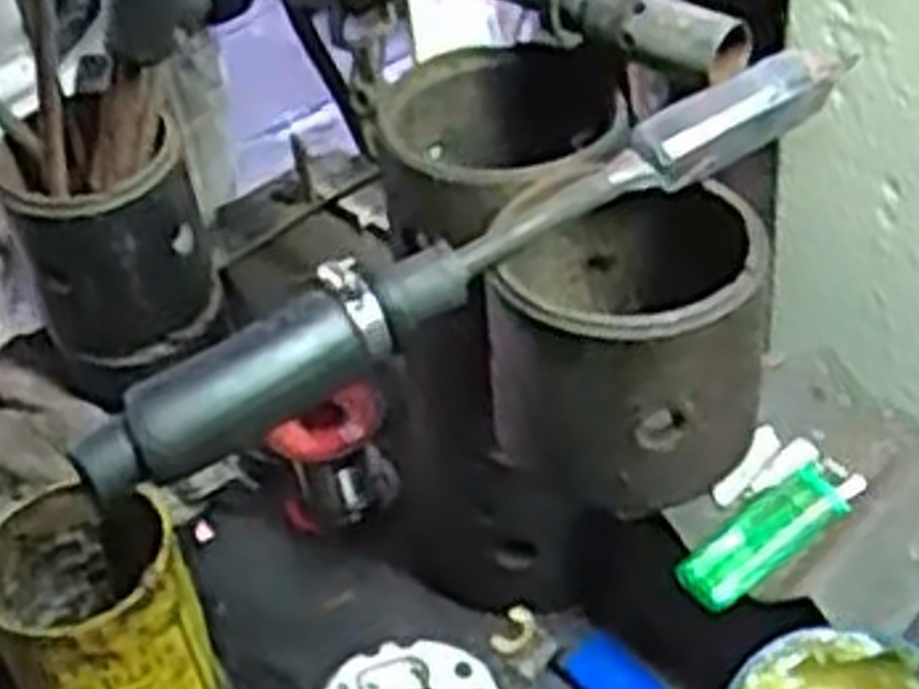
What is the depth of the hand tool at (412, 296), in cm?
47.9
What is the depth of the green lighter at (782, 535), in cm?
58.2
